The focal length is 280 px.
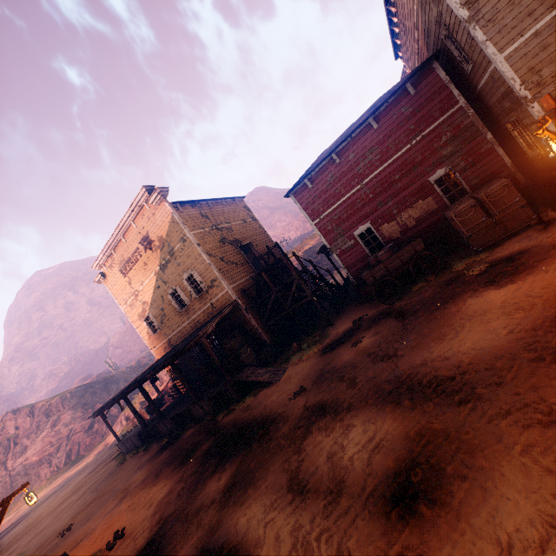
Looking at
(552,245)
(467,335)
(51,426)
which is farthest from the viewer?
(51,426)

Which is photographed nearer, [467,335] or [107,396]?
[467,335]

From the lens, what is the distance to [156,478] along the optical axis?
11305 mm

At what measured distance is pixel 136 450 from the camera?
58.0ft

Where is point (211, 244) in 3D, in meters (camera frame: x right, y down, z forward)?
(-4.15, -2.09, 17.36)

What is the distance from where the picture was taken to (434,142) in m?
11.7

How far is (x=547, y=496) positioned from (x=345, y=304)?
565 inches

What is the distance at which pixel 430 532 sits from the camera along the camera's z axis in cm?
333

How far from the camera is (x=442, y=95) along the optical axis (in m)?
11.2

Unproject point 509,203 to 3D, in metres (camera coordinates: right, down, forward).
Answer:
(8.05, -2.58, 9.66)

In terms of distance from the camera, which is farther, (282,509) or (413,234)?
(413,234)

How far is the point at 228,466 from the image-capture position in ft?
26.7

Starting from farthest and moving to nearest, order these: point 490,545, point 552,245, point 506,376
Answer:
1. point 552,245
2. point 506,376
3. point 490,545

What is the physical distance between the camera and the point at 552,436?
3400 millimetres

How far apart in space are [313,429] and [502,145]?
14267mm

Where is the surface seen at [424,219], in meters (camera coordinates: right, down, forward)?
(6.70, -2.68, 12.73)

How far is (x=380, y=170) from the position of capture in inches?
508

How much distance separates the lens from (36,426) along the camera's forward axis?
43.1 meters

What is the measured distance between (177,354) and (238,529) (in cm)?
872

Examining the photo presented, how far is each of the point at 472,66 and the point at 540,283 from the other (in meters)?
8.23

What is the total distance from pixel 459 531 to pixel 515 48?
38.0 ft

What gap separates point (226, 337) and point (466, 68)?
1592 centimetres

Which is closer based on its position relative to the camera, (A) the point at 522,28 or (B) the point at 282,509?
(B) the point at 282,509
